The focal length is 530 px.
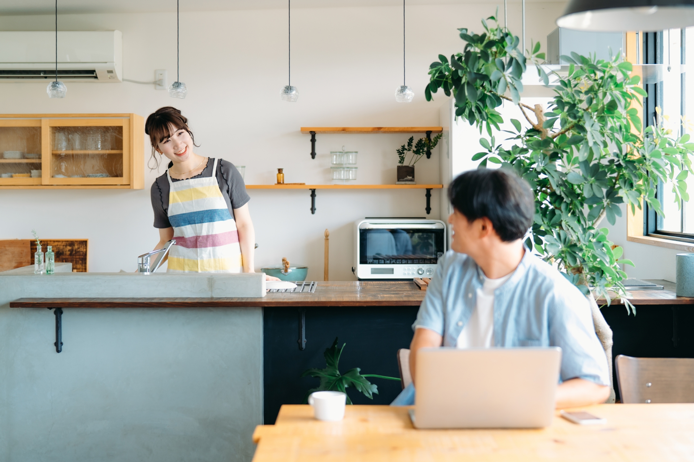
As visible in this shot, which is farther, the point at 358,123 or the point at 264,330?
the point at 358,123

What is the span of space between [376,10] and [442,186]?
4.57 feet

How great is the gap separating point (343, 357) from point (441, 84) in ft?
3.94

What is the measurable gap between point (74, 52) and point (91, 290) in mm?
2407

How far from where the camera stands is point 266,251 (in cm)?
404

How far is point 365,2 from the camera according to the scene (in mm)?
3830

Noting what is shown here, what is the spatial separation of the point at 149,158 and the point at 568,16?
3.39m

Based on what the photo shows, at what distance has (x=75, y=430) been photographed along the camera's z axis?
2.19m

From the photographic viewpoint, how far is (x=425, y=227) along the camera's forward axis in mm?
3584

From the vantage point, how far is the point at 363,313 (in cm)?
229

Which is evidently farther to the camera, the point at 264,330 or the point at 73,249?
the point at 73,249

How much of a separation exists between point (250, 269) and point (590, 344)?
162cm

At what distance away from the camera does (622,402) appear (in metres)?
1.44

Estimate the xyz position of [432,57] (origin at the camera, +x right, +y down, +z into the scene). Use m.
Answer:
(0.63, -1.28, 3.88)

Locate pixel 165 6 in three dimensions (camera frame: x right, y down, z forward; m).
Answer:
(-1.32, -1.64, 3.86)

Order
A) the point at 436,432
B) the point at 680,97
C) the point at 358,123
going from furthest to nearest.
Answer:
the point at 358,123 → the point at 680,97 → the point at 436,432

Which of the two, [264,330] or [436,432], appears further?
[264,330]

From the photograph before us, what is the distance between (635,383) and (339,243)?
8.88 ft

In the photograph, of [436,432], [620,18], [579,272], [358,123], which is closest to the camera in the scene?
[436,432]

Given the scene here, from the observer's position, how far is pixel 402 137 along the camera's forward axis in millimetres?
3953

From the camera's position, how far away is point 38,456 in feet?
7.25

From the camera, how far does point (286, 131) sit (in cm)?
397

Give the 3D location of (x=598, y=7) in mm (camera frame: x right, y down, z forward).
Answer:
(553, -492, 1162)
